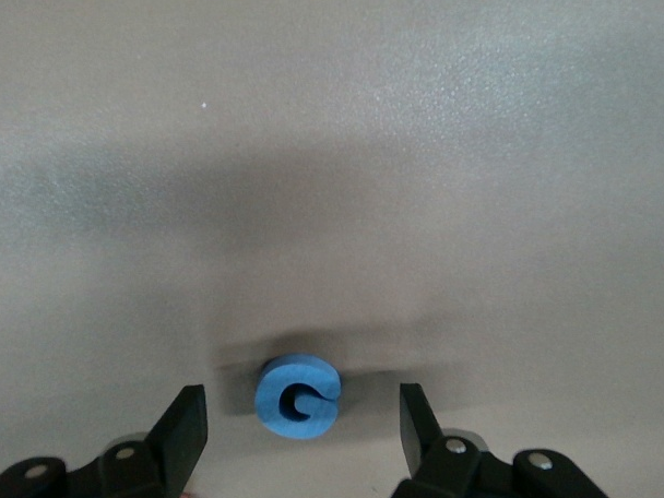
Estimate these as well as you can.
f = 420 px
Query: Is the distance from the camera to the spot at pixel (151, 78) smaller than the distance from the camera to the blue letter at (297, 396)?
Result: yes
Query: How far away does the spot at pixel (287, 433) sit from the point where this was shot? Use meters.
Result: 0.154 m
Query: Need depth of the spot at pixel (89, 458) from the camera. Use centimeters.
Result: 16.5 cm
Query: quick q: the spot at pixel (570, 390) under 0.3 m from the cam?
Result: yes
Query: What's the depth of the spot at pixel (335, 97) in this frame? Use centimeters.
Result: 13.5 cm
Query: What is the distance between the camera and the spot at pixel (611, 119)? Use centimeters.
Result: 13.7 cm
